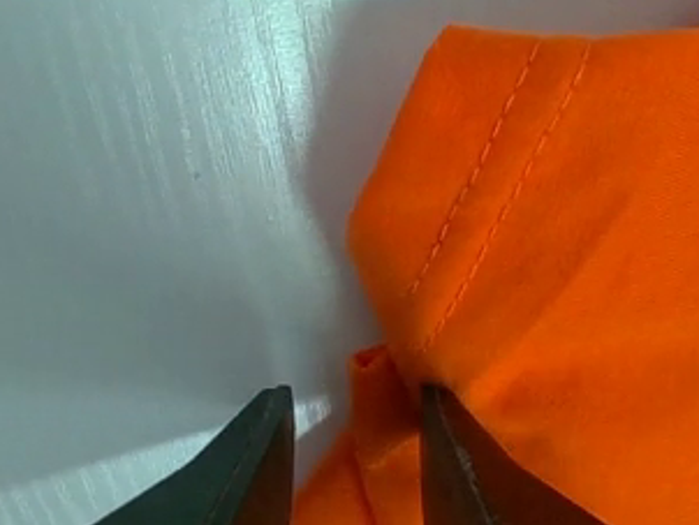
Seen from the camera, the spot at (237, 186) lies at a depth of 14.0 cm.
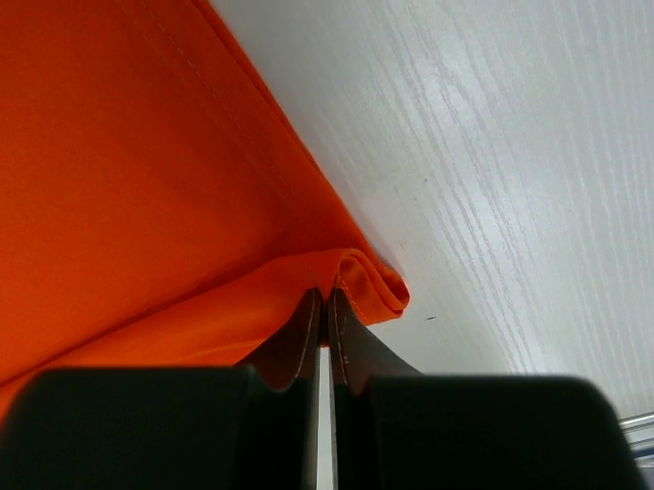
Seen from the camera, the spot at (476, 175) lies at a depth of 14.8 cm.
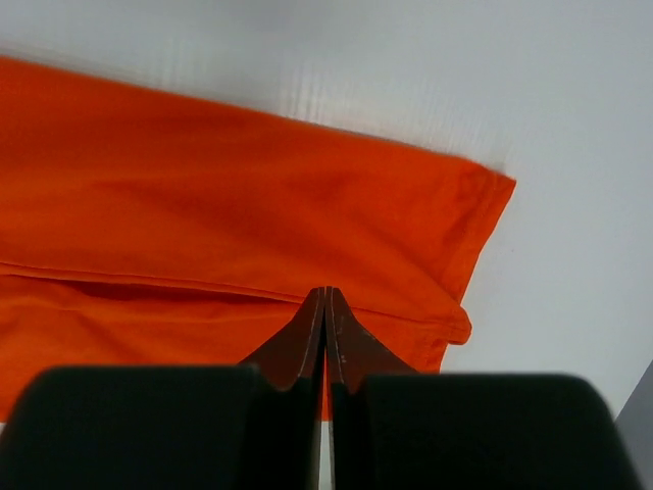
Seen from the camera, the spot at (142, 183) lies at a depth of 20.4 cm.
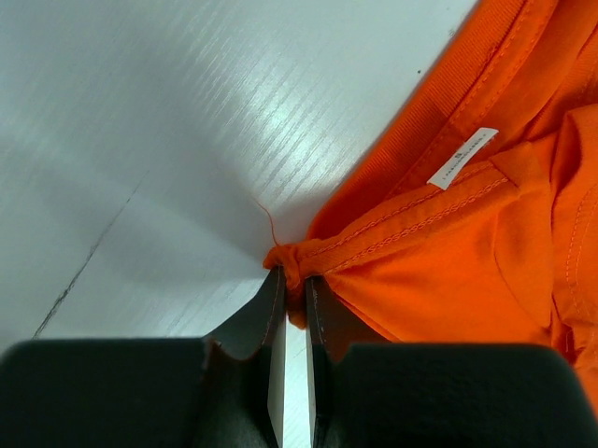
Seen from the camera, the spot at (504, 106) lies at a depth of 13.6 cm.
